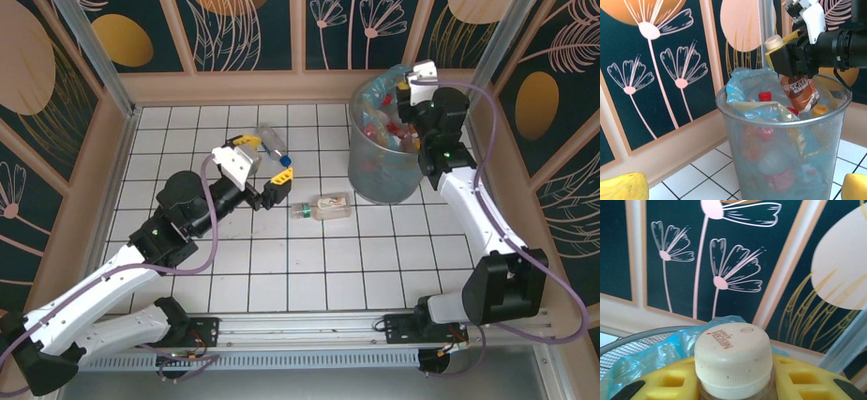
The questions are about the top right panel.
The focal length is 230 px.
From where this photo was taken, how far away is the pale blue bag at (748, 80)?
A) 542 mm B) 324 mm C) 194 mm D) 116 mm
A
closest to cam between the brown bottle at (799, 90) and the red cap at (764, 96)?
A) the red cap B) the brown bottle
B
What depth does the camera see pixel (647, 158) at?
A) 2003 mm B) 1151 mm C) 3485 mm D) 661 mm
D
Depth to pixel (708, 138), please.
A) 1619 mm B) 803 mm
B
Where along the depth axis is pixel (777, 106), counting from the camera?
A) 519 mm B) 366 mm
B
